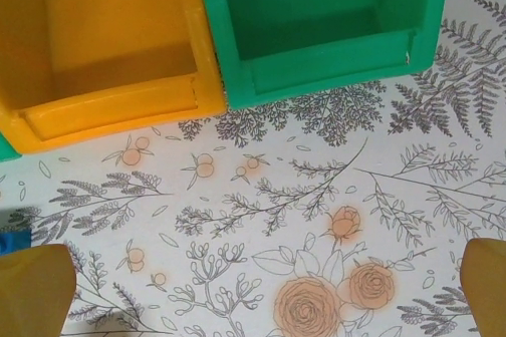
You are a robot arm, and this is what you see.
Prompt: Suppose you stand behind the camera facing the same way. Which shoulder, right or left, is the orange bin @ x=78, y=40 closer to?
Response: Left

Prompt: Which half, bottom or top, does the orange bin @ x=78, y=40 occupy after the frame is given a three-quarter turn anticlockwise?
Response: Top

